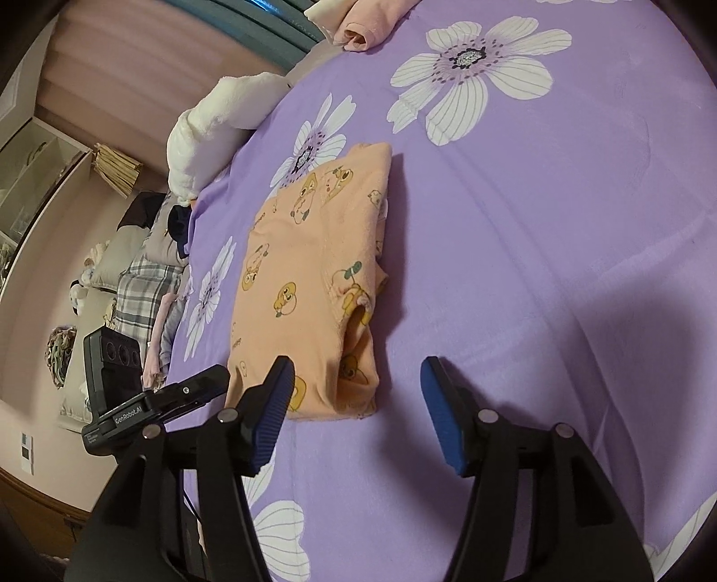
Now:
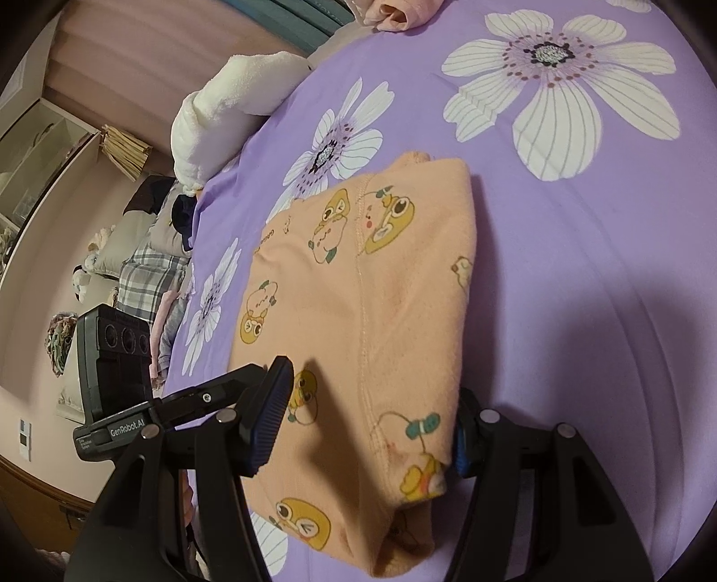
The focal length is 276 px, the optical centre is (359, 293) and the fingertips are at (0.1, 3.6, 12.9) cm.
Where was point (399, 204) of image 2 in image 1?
[345, 174]
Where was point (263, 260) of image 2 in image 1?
[257, 234]
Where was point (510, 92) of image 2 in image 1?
[431, 93]
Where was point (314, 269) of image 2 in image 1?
[295, 227]
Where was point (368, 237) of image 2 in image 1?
[327, 196]
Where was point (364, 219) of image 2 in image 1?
[325, 187]
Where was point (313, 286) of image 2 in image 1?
[294, 236]
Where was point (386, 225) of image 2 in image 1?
[337, 186]
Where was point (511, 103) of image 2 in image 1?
[429, 101]
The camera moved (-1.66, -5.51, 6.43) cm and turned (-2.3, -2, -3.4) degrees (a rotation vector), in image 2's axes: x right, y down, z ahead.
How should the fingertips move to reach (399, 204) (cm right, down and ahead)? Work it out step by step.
Same point in image 1: (345, 174)
Lens distortion: too large to triangulate
Depth ~ 12.1 cm
Right of the camera ~ 1.8 cm
Down from the camera ~ -4.1 cm
Offset = (right, down, depth) - fingertips = (1.8, -4.1, 12.1) - (0.1, 3.6, 12.9) = (1.7, -7.7, -0.8) cm
Between the fingers? no
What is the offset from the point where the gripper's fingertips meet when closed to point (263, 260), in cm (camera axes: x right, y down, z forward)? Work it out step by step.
Same point in image 1: (257, 234)
Lens distortion: too large to triangulate
Depth ~ 21.8 cm
Right of the camera ~ -8.0 cm
Down from the camera ~ -2.7 cm
Offset = (right, down, depth) - fingertips = (-8.0, -2.7, 21.8) - (0.1, 3.6, 12.9) = (-8.1, -6.3, 8.9) cm
Between the fingers? no
